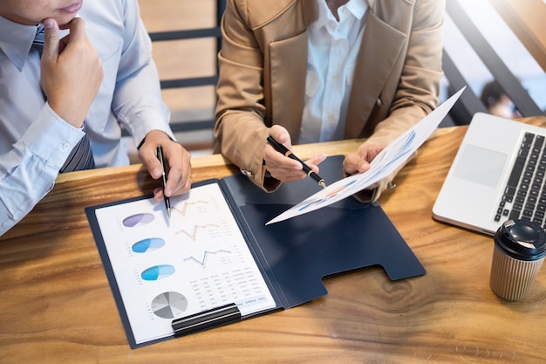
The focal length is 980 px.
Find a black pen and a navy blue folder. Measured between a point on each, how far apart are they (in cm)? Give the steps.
Black pen: at (164, 179), depth ≈ 144.3 cm
Navy blue folder: at (295, 242), depth ≈ 138.8 cm
Difference in the image plane ≈ 21.1 cm
Depth difference = 144.3 − 138.8 = 5.5 cm
Distance = √(difference in the image plane² + depth difference²) = √(21.1² + 5.5²) = 21.8 cm
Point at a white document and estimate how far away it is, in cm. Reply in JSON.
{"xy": [376, 165], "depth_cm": 136.6}
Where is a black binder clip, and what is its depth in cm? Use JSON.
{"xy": [206, 319], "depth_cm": 126.3}
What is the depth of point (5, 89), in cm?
144.2
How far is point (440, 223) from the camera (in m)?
1.451
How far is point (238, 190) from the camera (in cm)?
147.6
